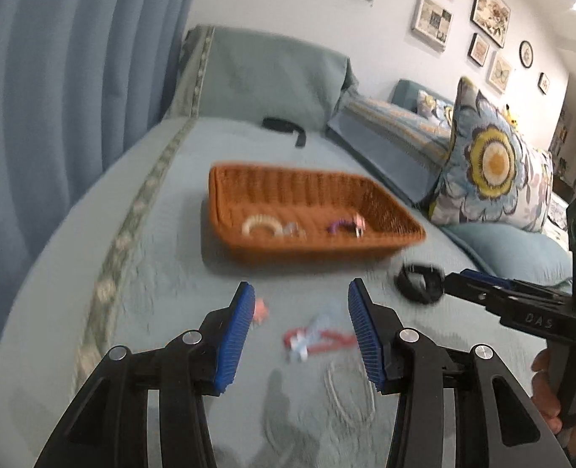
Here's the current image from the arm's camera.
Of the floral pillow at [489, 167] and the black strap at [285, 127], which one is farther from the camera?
black strap
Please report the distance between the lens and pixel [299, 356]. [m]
0.219
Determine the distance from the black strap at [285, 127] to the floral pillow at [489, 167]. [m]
0.789
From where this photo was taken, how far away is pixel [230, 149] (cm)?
64.6
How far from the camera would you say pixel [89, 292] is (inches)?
8.3
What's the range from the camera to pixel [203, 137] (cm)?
71.4
